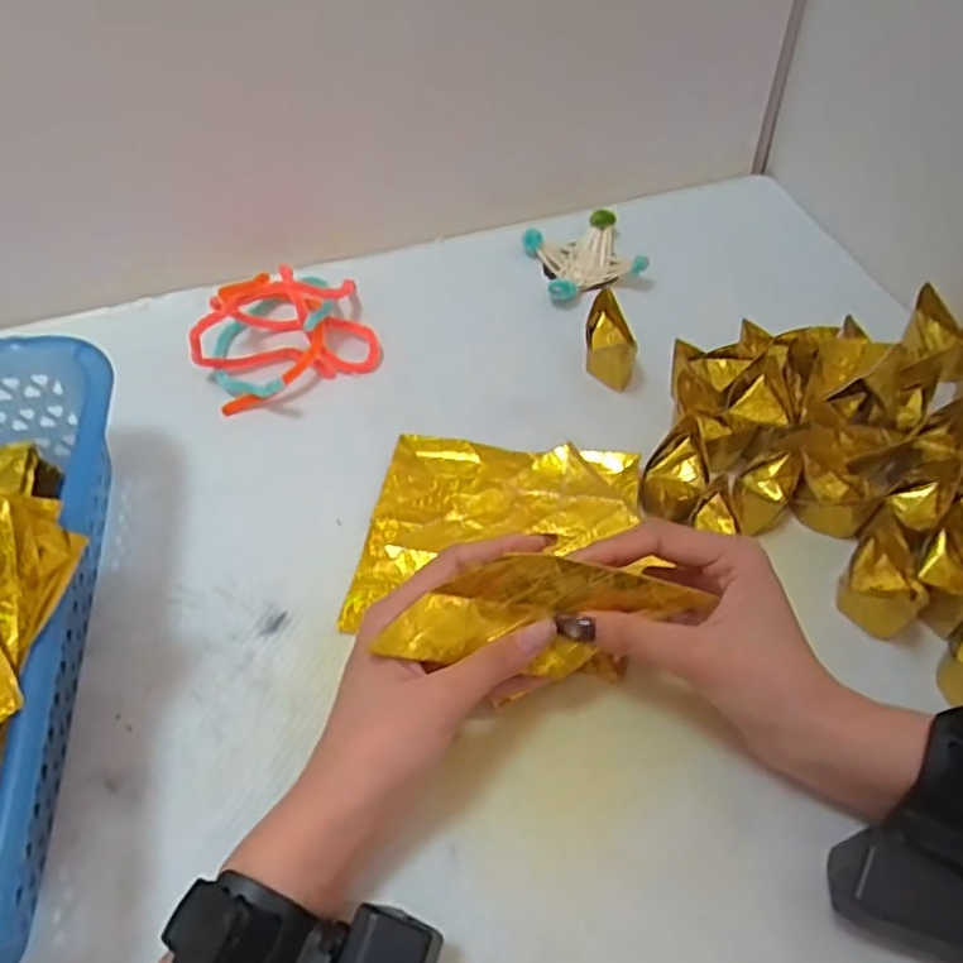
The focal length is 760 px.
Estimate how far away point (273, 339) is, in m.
0.470
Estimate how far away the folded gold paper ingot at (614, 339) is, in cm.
50.5
